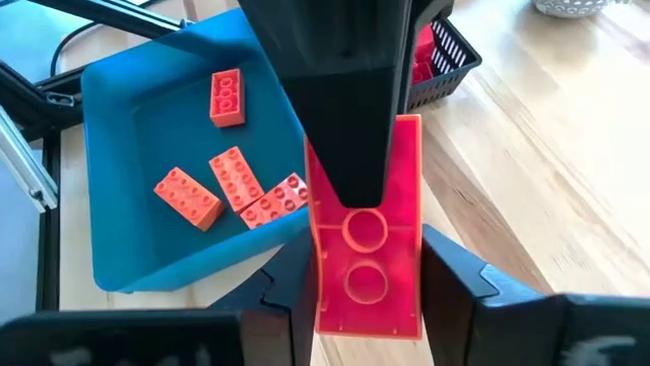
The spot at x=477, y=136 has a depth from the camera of 12.8 inches.
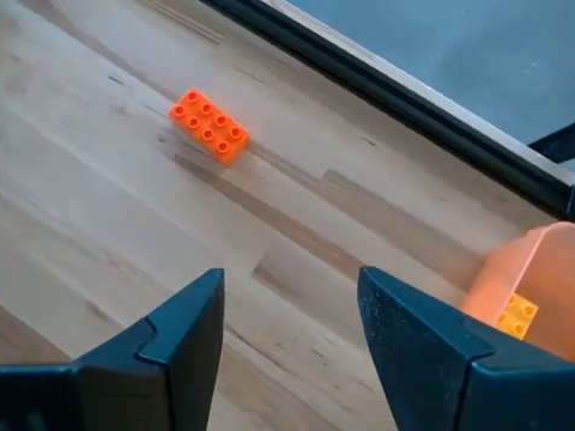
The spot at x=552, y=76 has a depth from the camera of 53.4 inches.
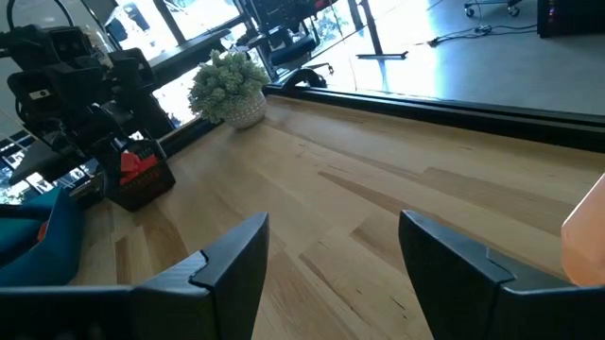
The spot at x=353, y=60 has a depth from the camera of 139.7 inches.
